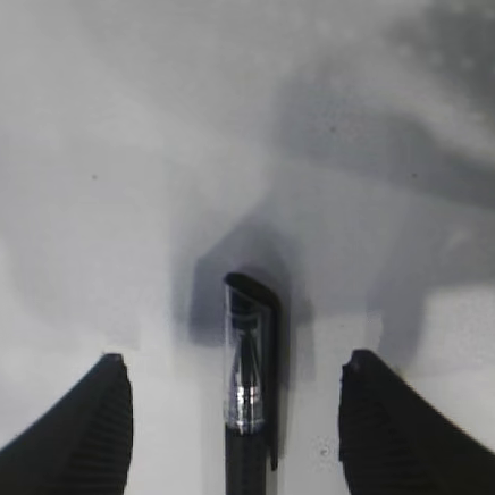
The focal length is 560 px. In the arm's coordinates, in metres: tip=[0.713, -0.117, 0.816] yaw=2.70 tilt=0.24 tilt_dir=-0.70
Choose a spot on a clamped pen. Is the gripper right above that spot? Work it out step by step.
Clamped pen: pixel (251, 303)
Going straight down, the gripper lands at: (240, 346)
Error right in the picture ≈ 0.002 m
Error up in the picture ≈ 0.011 m
Picture right, in the arm's axes = (cos(yaw), sin(yaw)) = (cos(2.70), sin(2.70)) = (-0.904, 0.427)
Picture up, in the arm's axes = (-sin(yaw), cos(yaw)) = (-0.427, -0.904)
Move = error right × picture right + error up × picture up = 0.002 × (-0.904, 0.427) + 0.011 × (-0.427, -0.904) = (-0.007, -0.009) m
New position = tip + move = (0.713, -0.117) + (-0.007, -0.009) = (0.706, -0.126) m
Length of the move = √((-0.007)² + (-0.009)²) = 0.011 m
Lined up (within 0.02 m)? 0.011 < 0.02, so yes
